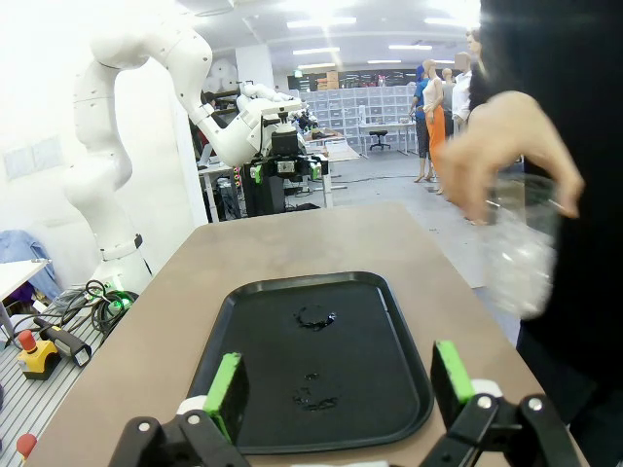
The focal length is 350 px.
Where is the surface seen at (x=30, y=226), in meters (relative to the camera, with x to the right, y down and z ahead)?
(-1.934, -0.131, 1.972)

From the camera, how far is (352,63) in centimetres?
514.5

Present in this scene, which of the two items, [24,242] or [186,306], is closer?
[186,306]

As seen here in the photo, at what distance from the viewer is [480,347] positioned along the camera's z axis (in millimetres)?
363

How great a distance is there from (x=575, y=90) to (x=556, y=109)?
0.120ft

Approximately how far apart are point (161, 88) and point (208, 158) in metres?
1.767

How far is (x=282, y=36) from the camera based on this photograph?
488.8 centimetres

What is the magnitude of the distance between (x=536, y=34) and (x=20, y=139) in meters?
2.652

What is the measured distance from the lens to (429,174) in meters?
4.507

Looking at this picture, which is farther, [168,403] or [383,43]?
[383,43]

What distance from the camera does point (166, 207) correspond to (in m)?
1.893

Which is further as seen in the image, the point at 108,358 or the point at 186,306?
the point at 186,306

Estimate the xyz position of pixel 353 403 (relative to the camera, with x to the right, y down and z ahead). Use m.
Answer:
(0.048, 0.157, 0.326)

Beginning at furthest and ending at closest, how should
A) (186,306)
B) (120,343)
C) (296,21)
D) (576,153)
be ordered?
(296,21), (186,306), (120,343), (576,153)

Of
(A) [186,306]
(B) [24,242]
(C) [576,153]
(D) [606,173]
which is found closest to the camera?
(D) [606,173]

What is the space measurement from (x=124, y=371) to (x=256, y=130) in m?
0.482

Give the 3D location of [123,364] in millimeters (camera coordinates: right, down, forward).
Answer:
(-252, 166, 429)

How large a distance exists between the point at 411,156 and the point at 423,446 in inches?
233.94

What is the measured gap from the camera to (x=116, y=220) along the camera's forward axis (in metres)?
0.782

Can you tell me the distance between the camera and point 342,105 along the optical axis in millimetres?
5408

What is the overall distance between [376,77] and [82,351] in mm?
5706

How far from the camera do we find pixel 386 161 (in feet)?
18.494

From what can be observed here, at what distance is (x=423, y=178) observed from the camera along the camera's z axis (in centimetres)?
457.6
